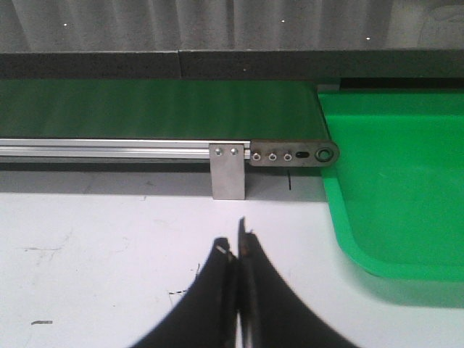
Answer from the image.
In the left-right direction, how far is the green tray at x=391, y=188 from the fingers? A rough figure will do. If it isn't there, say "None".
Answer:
0.16 meters to the right
